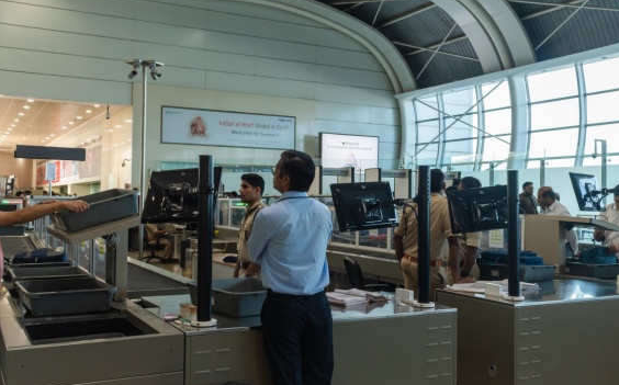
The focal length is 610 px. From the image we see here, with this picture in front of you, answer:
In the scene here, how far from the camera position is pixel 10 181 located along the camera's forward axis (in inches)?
400

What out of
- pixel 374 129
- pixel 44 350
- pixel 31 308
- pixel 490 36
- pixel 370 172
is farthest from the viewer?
pixel 374 129

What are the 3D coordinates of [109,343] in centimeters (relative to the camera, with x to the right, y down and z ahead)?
(-80, 60, 244)

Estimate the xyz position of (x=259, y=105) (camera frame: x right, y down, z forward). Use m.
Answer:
(-1.30, -2.25, 15.82)

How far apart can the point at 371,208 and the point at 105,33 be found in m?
12.4

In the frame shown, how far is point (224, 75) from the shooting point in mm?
15440

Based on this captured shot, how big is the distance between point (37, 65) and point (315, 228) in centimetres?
1260

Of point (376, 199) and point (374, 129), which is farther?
point (374, 129)

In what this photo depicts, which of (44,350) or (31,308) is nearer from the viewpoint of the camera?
(44,350)

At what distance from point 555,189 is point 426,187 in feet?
18.5

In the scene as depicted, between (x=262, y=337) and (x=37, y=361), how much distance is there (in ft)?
3.01

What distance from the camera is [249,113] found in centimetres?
1563

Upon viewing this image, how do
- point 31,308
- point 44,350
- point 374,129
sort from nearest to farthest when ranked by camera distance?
point 44,350, point 31,308, point 374,129

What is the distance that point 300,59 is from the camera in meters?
16.5

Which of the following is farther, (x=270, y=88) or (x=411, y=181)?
(x=270, y=88)

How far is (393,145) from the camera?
59.7 ft

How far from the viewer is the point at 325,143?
16.7m

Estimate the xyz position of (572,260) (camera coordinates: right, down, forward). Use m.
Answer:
(2.22, 0.57, 5.17)

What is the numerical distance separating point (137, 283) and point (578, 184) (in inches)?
142

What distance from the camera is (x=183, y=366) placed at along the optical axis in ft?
8.44

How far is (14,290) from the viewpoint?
150 inches

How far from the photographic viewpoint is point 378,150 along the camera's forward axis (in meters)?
17.7

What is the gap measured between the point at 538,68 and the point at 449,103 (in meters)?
3.64
